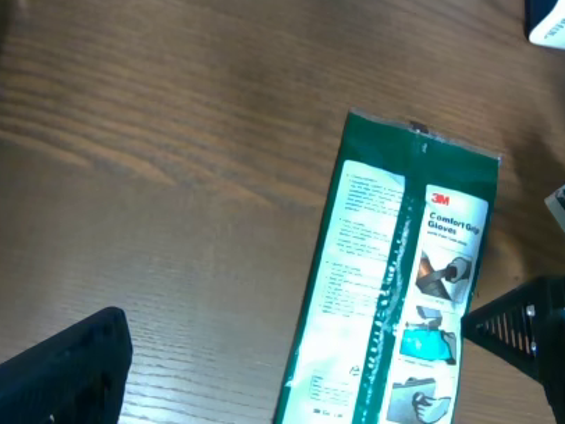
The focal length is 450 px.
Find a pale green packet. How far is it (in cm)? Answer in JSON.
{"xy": [375, 356], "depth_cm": 34.0}
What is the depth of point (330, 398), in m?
0.33
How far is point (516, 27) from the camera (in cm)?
42.8
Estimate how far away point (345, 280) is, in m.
0.35
